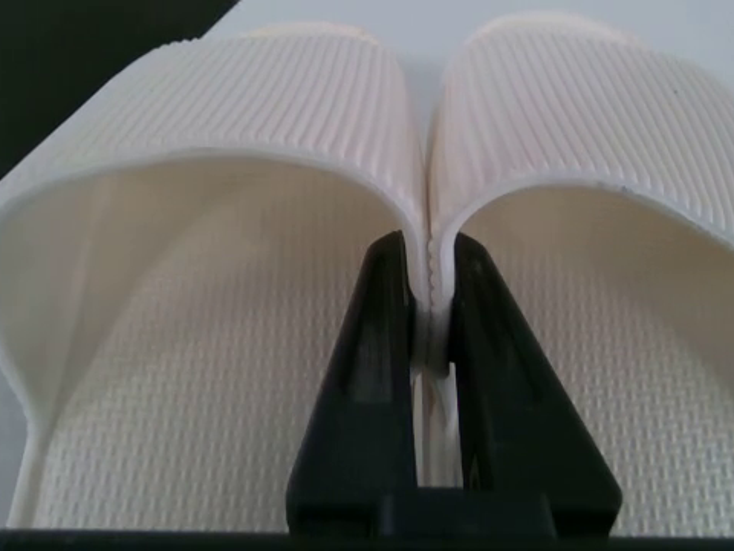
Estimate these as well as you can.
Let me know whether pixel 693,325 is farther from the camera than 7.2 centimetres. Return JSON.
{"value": true}
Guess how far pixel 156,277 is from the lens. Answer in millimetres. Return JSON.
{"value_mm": 168}
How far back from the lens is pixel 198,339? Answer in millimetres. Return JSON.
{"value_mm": 158}
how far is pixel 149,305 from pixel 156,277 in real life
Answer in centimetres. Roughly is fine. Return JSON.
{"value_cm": 1}
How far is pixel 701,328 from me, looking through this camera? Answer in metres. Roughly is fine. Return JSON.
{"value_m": 0.14}
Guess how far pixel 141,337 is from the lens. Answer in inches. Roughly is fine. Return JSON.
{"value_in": 6}
